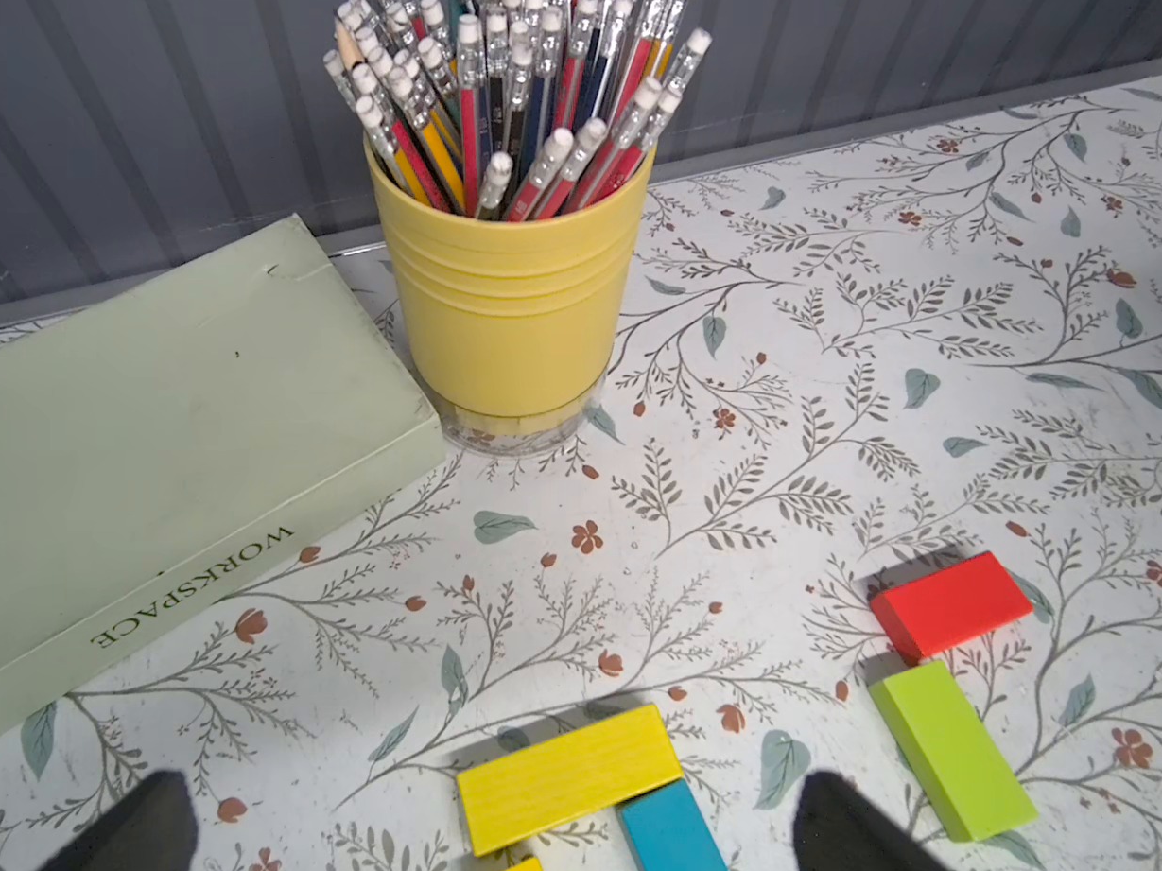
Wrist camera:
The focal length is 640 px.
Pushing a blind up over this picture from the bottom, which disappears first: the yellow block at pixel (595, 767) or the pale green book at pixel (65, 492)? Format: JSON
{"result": "the yellow block"}

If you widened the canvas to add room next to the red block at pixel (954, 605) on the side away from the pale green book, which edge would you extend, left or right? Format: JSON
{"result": "right"}

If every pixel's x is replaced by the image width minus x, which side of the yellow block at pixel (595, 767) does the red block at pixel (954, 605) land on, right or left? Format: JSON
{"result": "left"}

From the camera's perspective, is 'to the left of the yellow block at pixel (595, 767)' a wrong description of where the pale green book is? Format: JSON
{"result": "no"}

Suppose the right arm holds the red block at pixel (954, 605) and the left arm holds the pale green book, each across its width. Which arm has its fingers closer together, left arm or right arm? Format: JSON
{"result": "right arm"}

